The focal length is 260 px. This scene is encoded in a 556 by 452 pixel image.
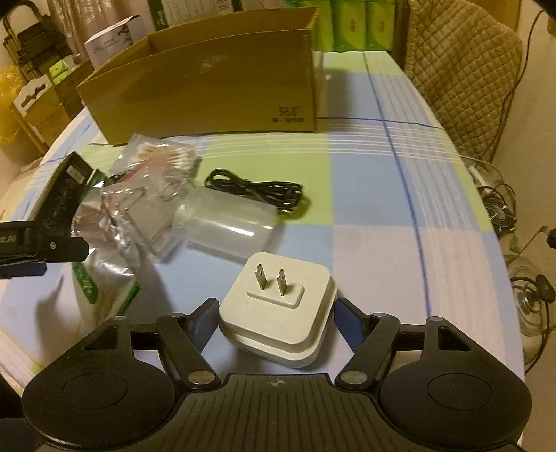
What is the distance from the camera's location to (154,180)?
20.7cm

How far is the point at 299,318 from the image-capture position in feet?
0.39

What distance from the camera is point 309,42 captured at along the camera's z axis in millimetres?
195

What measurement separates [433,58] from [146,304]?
0.78 metres

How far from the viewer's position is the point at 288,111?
10.64 inches

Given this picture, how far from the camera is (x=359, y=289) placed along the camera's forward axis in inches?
7.16

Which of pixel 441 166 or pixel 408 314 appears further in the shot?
pixel 441 166

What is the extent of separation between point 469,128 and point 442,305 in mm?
758

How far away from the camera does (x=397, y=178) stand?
9.35 inches

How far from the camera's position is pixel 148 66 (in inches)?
8.77

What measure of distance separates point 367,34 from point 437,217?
0.49 meters

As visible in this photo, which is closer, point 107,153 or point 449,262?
point 449,262

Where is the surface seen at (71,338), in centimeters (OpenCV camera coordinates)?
(-19.8, 9.3, 17.8)

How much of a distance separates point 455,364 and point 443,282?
0.14 meters

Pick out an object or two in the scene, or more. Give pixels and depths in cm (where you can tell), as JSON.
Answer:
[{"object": "checked tablecloth", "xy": [382, 194], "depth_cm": 22.8}, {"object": "open cardboard box", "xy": [215, 87], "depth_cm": 24.9}, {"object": "clear plastic roll", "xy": [226, 222]}, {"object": "white plug adapter", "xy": [281, 312], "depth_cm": 12.3}]

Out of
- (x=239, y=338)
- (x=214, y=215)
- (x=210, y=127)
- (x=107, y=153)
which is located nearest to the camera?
(x=239, y=338)

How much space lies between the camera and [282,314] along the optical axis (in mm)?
122

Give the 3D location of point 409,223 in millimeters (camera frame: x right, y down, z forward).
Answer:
(115, -15, 207)
